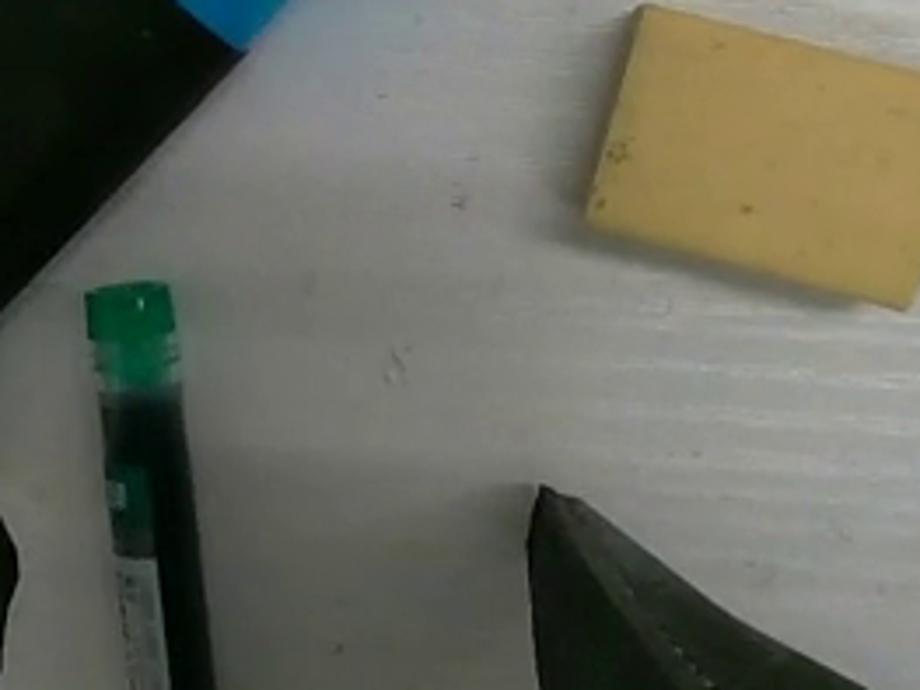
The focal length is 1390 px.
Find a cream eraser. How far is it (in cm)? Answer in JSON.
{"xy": [764, 152], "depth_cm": 12.8}
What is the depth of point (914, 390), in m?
0.143
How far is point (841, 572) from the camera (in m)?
0.147
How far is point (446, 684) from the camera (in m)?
0.156
